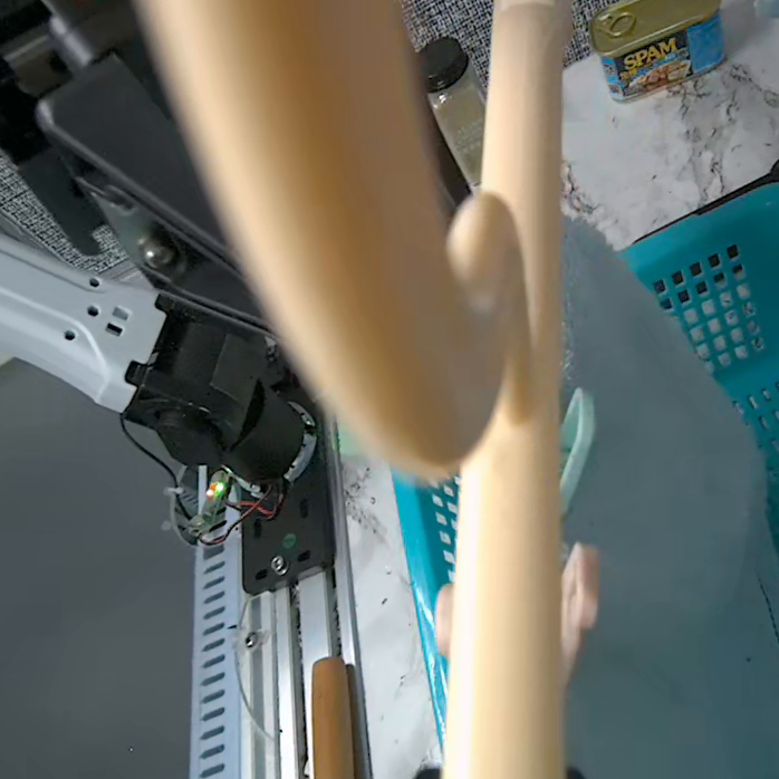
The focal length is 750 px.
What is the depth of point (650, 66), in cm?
59.5
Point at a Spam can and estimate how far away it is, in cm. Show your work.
Pixel: (657, 36)
Endpoints: (601, 60), (720, 15)
Size in pixels = √((720 − 601)² + (60 − 15)²) = 127 px
Physical size ≈ 9.4 cm
Depth = focal length × physical size ÷ size in pixels = 750 × 9.4 ÷ 127 = 55.5 cm
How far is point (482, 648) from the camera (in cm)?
8.3
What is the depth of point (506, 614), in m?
0.083
